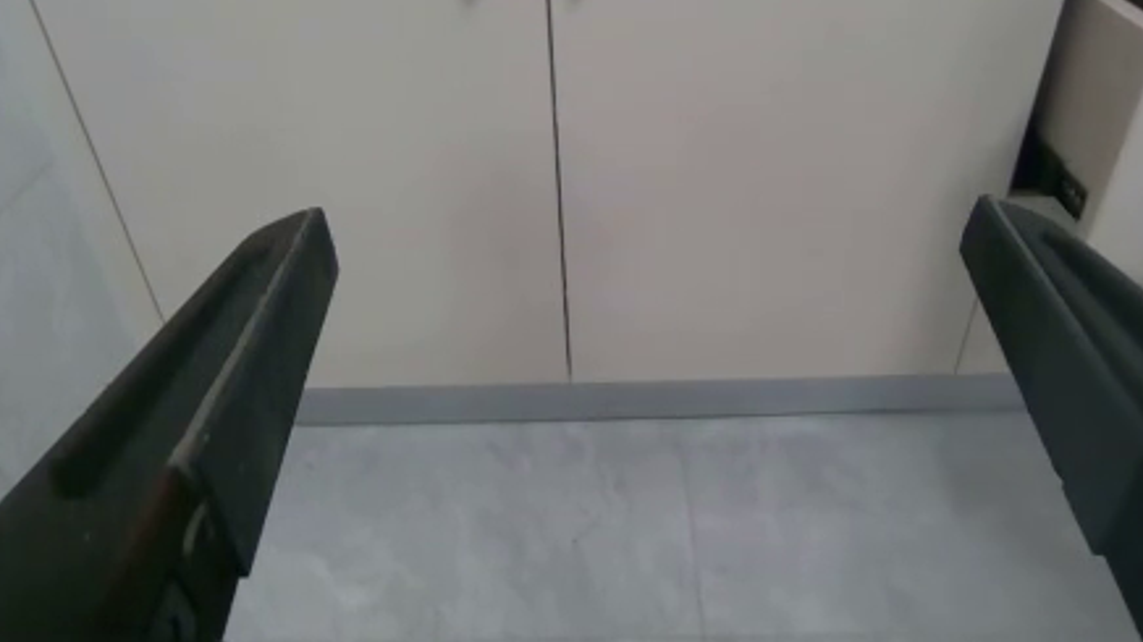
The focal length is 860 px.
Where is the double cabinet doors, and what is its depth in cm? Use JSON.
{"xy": [538, 77], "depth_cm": 70.8}
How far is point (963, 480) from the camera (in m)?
0.942
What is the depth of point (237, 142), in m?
0.743
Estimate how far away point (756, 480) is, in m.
0.953
